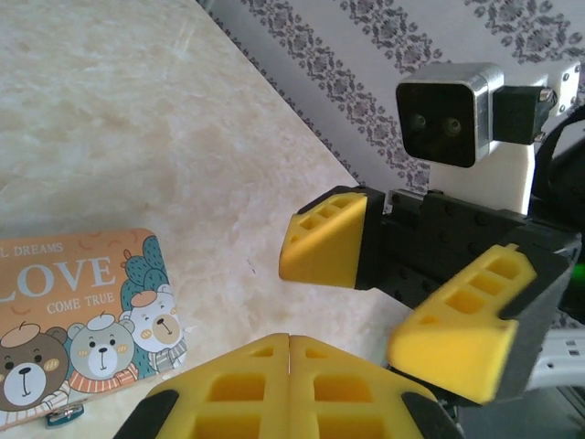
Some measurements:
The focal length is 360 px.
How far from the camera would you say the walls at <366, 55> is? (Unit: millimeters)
Estimated at 650 millimeters.
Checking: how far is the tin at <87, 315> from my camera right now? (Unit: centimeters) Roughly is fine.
Somewhere near 27 centimeters.
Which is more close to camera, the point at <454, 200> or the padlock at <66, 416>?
The point at <454, 200>, I think.
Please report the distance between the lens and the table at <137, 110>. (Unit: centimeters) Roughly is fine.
The table at <137, 110> sits about 50 centimeters away.
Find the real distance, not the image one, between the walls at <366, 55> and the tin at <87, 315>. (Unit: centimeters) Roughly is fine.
Around 61 centimeters, point to point.
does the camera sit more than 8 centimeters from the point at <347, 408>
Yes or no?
No.
